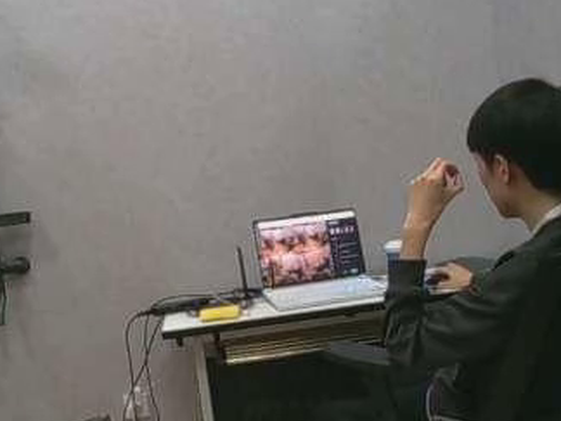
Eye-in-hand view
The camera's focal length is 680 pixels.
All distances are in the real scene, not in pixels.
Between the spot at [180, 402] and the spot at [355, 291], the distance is 0.78 metres.
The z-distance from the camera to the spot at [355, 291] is 2.04 metres.
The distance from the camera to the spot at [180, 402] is 2.34 metres.
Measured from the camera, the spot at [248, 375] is 2.17 metres away.
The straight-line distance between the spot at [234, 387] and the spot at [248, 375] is 0.06 metres.
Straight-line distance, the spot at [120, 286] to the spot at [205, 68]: 0.81 metres.
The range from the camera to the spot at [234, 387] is 2.17 metres.
